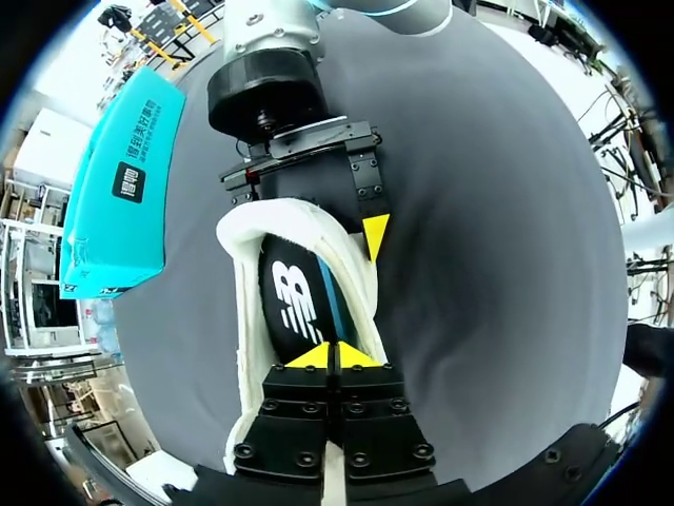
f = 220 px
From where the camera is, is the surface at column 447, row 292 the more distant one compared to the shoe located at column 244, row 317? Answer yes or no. yes
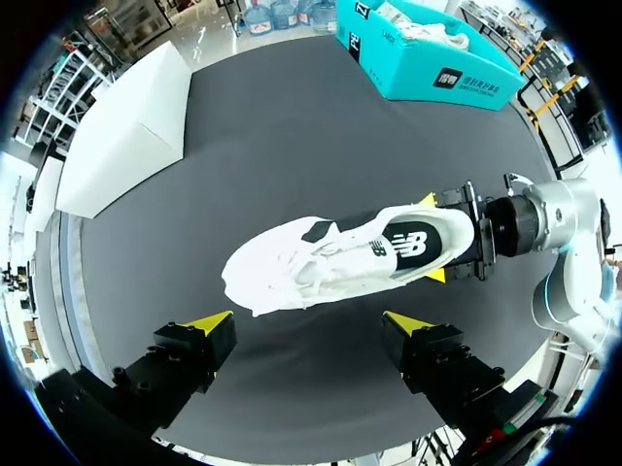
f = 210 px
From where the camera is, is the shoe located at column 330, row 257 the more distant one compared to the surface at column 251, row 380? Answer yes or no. no
